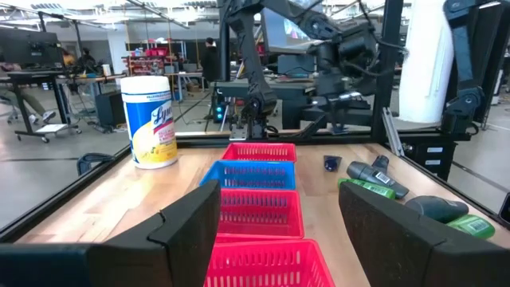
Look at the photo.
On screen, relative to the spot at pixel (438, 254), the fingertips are higher.
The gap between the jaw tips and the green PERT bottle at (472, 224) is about 371 millimetres.
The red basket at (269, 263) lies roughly 196 millimetres from the fingertips.
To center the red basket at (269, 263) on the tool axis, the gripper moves 3 millimetres right and 156 millimetres down.
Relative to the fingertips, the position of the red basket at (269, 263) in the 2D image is lower.
